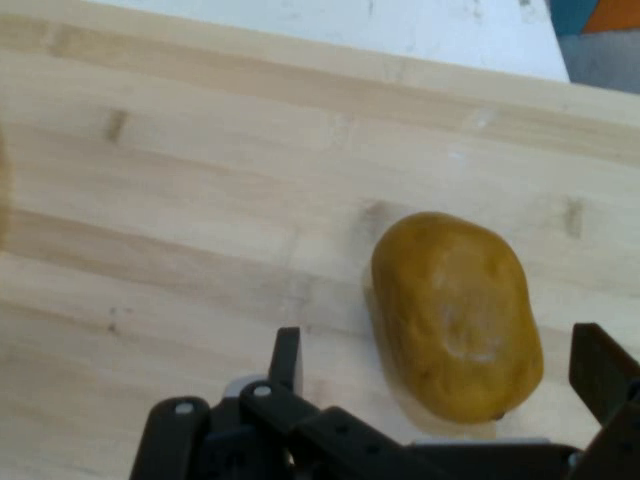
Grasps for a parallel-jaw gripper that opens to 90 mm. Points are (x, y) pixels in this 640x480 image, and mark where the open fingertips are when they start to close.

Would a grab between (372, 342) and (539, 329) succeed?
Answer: Yes

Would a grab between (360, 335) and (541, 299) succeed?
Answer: Yes

